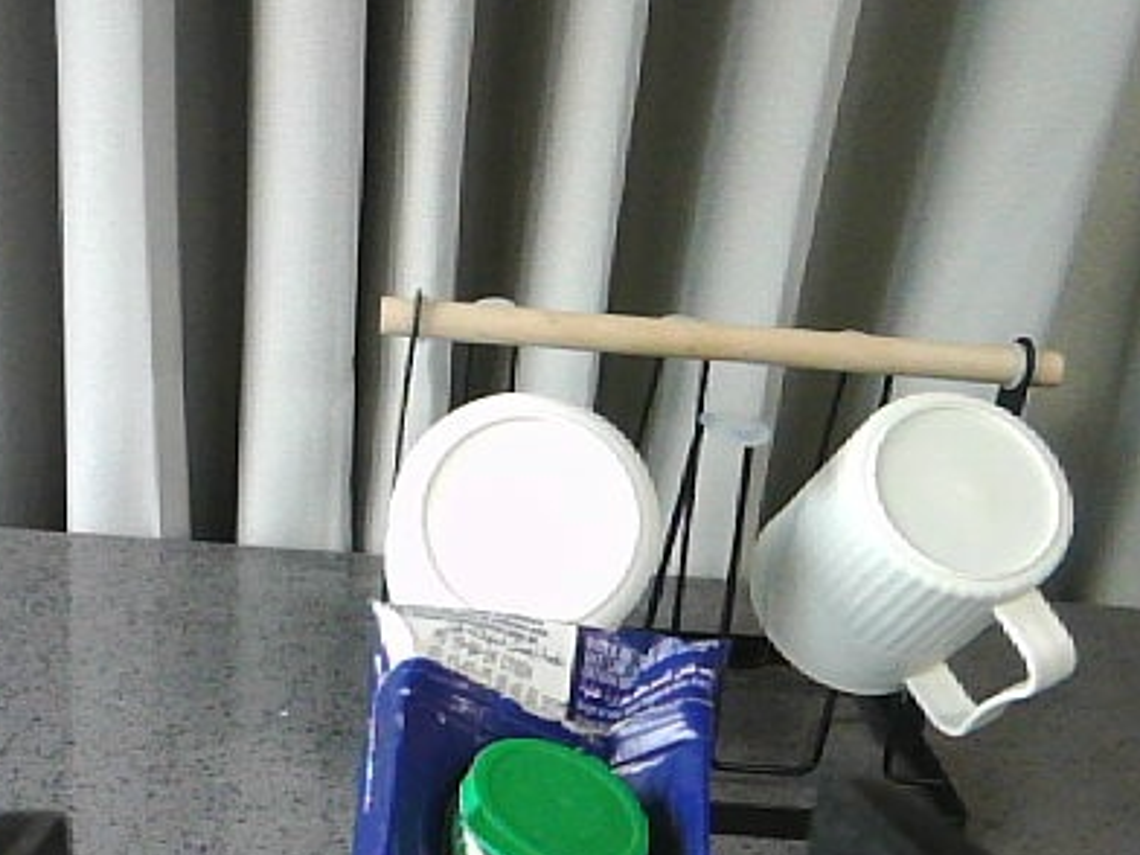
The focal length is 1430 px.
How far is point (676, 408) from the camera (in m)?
0.653
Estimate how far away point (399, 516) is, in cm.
44.7
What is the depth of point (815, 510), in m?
0.485
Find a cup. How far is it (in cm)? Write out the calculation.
Pixel: (929, 533)
Endpoints: (833, 689), (1051, 458)
Span in pixels = √((1051 − 833)² + (689 − 458)²) = 318 px
Physical span ≈ 11.0 cm
Distance = focal length × physical span / span in pixels = 1430 × 11.0 / 318 = 49.5 cm
